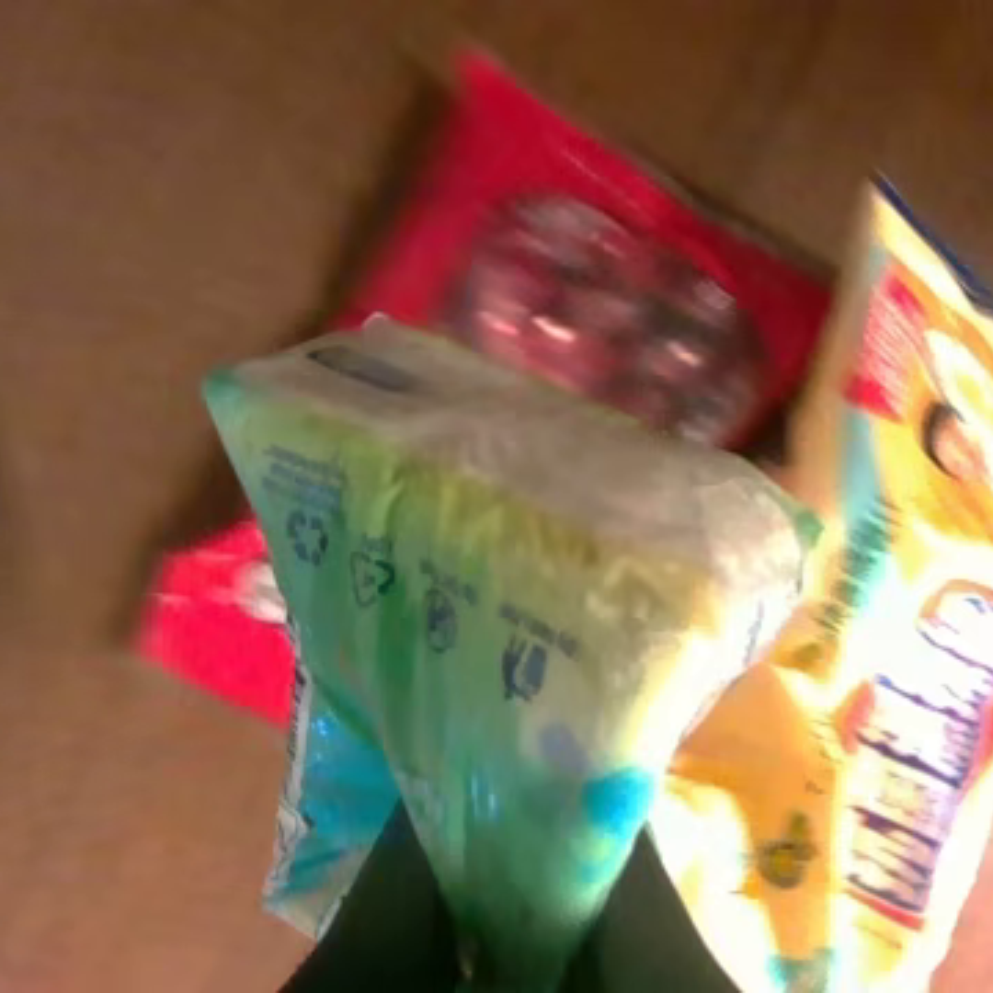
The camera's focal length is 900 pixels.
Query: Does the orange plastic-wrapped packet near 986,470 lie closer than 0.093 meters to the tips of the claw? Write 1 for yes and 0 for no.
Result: 0
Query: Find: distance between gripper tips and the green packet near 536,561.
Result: The gap from the gripper tips to the green packet near 536,561 is around 0.040 meters.
